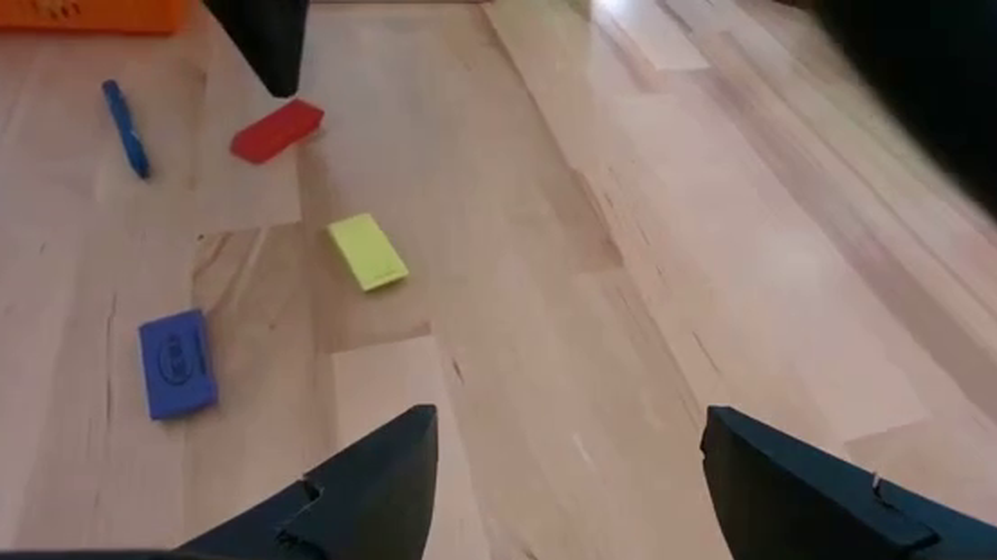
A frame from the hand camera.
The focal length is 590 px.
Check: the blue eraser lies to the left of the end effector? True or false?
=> True.
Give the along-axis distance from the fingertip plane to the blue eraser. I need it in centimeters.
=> 10.2
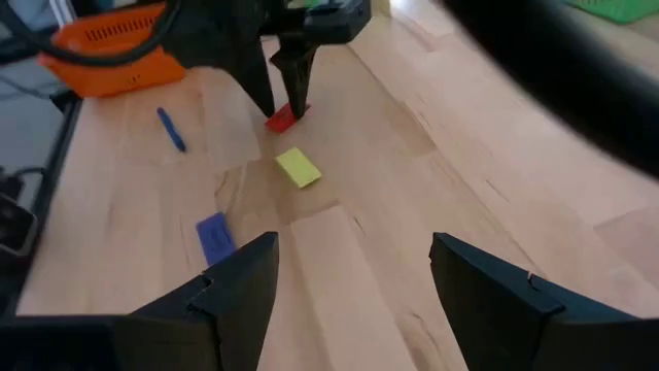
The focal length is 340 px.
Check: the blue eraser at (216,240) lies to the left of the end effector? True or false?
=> True.
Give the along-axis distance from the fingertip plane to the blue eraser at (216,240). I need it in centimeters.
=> 11.4
